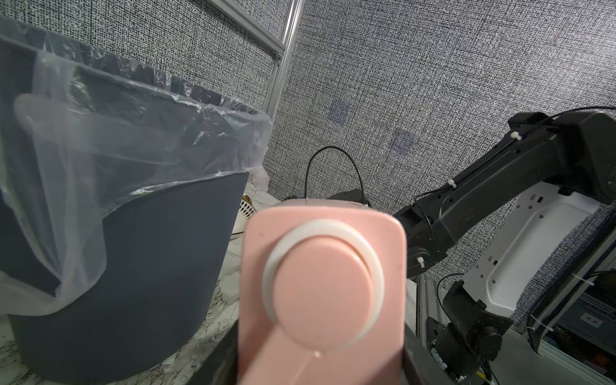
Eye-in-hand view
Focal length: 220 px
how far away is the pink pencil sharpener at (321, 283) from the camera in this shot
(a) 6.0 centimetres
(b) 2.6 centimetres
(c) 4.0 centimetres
a

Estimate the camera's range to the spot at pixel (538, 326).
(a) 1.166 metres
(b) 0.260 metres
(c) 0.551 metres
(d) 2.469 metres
c

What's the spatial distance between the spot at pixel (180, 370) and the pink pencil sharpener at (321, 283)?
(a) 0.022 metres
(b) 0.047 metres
b

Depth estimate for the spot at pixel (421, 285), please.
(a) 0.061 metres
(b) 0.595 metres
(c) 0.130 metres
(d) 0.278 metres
b

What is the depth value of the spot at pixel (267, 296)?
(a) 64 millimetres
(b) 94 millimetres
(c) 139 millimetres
a

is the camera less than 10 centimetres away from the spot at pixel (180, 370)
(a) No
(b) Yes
b

